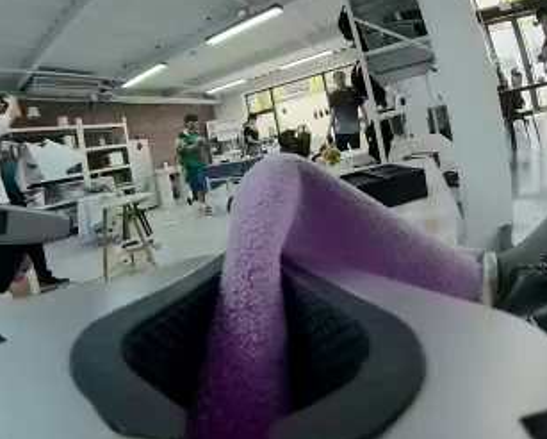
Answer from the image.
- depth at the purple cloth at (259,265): 94mm
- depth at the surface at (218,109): 4847mm
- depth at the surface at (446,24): 1014mm
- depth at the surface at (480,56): 1003mm
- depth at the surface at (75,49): 2731mm
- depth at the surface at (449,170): 1541mm
